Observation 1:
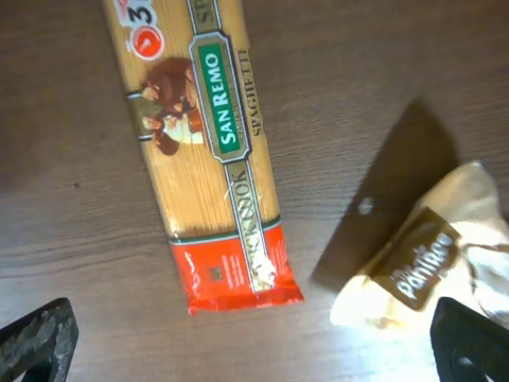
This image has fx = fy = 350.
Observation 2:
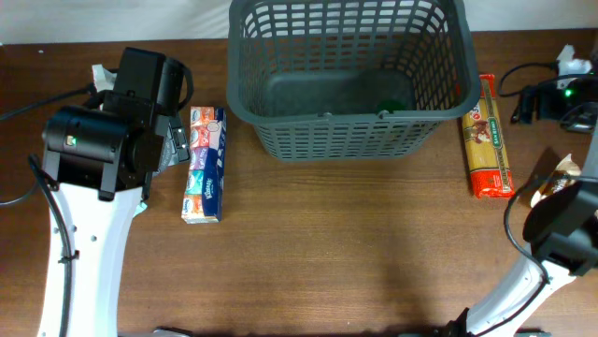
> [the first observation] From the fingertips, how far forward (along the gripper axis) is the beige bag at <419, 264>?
12.2 cm
